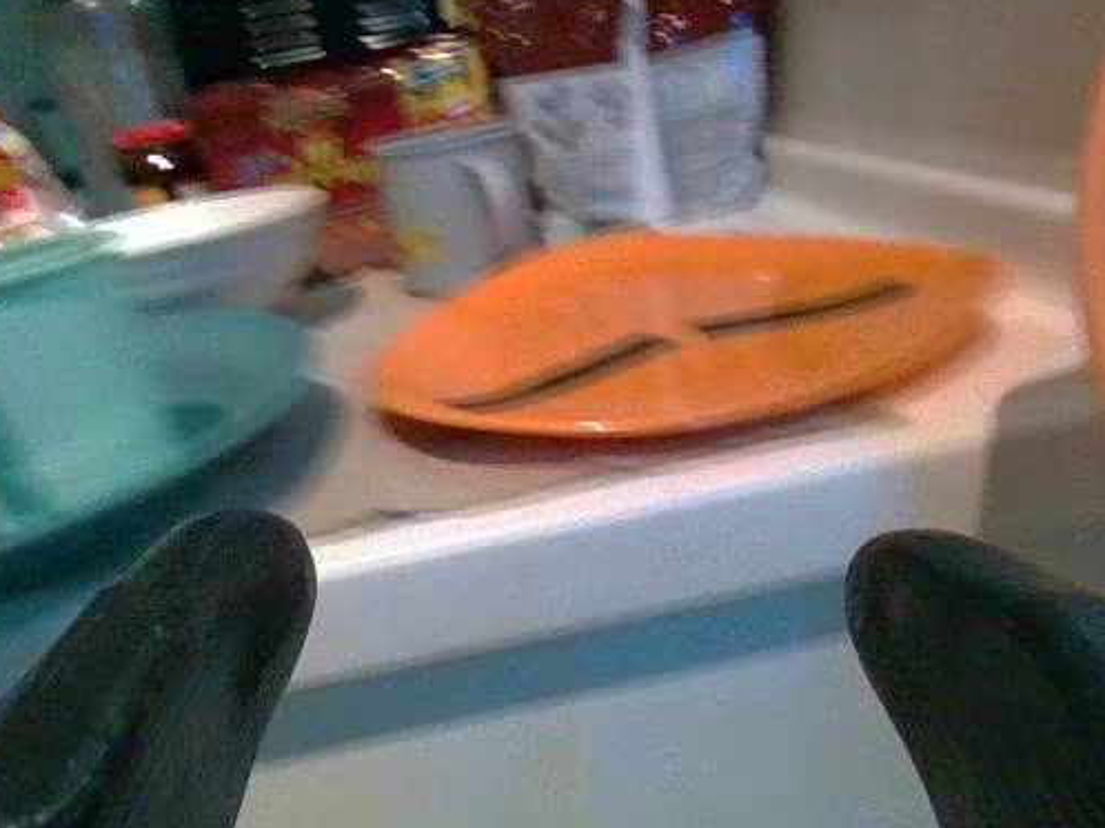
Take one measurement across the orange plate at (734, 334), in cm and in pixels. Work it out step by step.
Physical span ~ 20.9 cm
Edge pixels: (404, 334), (970, 334)
Apparent span = 970 - 404 = 566 px
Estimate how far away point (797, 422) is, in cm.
26.5
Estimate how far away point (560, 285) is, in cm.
40.7
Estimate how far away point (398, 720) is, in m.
0.274
